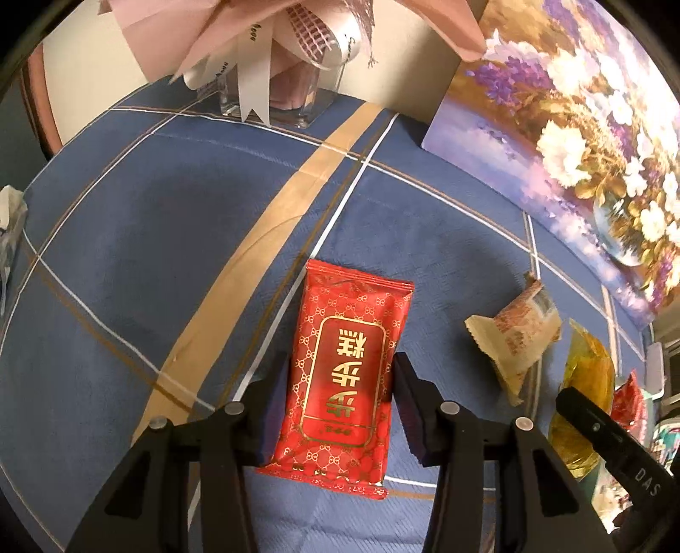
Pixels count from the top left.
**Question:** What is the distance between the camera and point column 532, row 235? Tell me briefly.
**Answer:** Roughly 9.2 inches.

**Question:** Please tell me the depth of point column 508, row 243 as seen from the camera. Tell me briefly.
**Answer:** Close to 8.4 inches.

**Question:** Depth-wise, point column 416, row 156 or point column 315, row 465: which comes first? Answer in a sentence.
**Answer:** Pretty sure it's point column 315, row 465.

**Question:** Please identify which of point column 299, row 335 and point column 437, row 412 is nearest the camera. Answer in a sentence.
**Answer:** The closer one is point column 437, row 412.

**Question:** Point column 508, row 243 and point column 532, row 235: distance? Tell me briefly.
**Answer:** Looks like 2.4 inches.

